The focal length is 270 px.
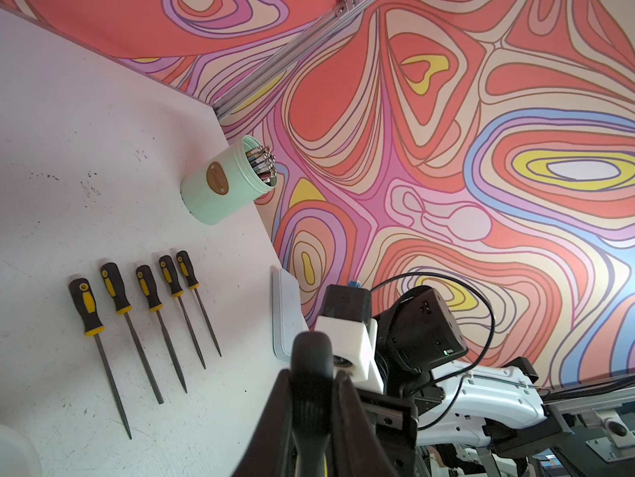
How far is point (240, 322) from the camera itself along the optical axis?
0.511 metres

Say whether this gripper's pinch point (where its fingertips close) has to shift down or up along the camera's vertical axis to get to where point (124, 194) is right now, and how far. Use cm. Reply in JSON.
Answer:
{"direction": "up", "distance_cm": 11.1}

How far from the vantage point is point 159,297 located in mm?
383

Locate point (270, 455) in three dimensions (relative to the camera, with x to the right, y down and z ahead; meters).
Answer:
(-0.010, 0.045, 0.059)

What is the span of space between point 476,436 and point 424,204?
44.9 centimetres

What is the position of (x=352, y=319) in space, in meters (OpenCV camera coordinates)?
(0.022, 0.047, 0.168)

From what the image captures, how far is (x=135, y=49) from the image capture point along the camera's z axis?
516 mm

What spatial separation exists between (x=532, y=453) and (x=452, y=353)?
30.1 centimetres

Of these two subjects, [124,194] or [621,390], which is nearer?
[124,194]

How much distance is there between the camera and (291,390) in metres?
0.083

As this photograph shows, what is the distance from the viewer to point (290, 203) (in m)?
0.782

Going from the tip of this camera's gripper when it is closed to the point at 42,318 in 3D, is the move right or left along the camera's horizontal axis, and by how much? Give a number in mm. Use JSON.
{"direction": "left", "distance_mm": 276}

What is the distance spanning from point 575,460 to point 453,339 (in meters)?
0.675

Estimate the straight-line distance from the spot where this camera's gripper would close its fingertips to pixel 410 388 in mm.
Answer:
203

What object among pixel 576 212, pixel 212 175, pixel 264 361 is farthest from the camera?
pixel 576 212

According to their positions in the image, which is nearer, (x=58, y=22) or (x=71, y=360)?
(x=71, y=360)

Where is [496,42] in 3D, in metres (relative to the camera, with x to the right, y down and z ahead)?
(0.400, -0.410, 0.598)

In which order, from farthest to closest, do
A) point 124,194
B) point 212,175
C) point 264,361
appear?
point 264,361
point 212,175
point 124,194

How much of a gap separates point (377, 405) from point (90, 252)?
365 millimetres

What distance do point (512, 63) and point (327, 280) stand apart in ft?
2.130

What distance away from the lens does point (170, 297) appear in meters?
0.398

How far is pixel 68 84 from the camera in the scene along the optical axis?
0.382 m

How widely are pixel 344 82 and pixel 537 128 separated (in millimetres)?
455

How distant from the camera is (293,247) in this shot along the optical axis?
79.6cm

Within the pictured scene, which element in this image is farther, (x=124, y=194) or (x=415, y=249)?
(x=415, y=249)

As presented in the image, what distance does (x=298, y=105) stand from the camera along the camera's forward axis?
74.2 centimetres

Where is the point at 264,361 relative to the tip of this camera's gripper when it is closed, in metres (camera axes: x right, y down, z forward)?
(-0.104, 0.179, 0.431)
